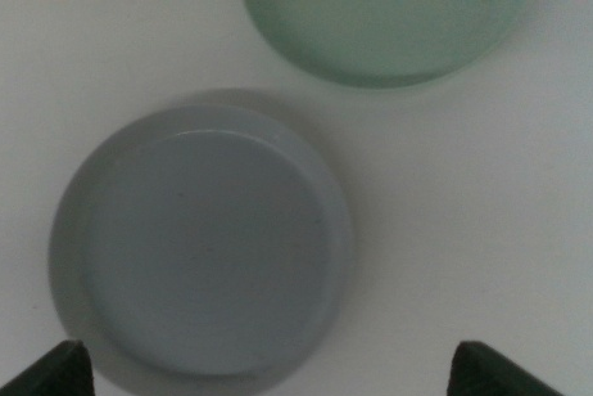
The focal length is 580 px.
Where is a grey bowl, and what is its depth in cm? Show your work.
Location: (200, 251)
Edge pixels: (50, 255), (353, 255)
Size in the image = 353 − 50 = 303 px
Physical size ≈ 18.8 cm
Depth = focal length × physical size / size in the image = 580 × 18.8 / 303 = 36.0 cm
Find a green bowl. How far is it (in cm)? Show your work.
Location: (386, 39)
Edge pixels: (270, 44), (497, 44)
Size in the image = 497 − 270 = 227 px
Physical size ≈ 14.2 cm
Depth = focal length × physical size / size in the image = 580 × 14.2 / 227 = 36.3 cm
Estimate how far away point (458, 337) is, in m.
0.33
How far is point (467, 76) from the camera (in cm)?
36.1
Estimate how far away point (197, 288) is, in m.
0.35
